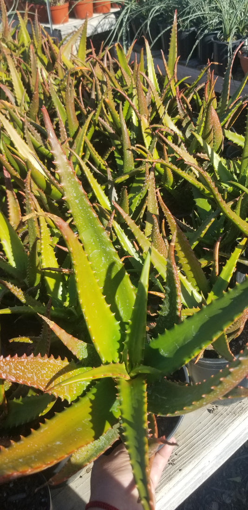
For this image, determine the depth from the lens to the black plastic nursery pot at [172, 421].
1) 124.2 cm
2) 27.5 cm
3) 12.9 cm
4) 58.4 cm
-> 4)
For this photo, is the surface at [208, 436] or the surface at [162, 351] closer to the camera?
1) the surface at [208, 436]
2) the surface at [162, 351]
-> 2)
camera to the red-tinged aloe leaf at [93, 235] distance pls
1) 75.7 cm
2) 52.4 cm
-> 2)
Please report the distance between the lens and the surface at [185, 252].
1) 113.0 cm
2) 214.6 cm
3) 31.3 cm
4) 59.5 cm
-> 4)
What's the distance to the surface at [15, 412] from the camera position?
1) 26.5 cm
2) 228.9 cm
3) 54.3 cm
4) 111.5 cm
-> 3)
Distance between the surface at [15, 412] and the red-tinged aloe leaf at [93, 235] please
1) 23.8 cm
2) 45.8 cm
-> 1)
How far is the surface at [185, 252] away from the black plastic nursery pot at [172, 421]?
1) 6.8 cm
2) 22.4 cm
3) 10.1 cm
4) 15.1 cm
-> 2)
